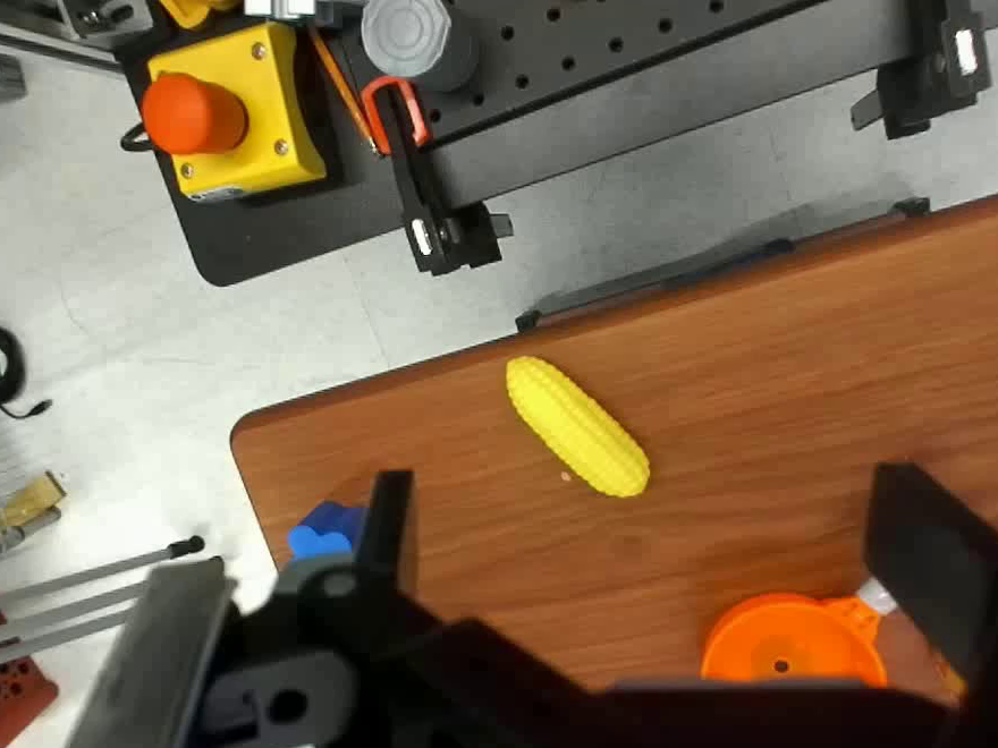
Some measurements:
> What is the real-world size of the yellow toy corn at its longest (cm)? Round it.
Roughly 9 cm.
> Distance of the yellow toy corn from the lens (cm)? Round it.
Roughly 42 cm.
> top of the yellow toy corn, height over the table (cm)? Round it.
Roughly 3 cm.
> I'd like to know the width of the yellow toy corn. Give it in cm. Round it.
Roughly 3 cm.
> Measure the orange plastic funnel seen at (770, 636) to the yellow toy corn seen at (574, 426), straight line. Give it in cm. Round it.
Roughly 16 cm.
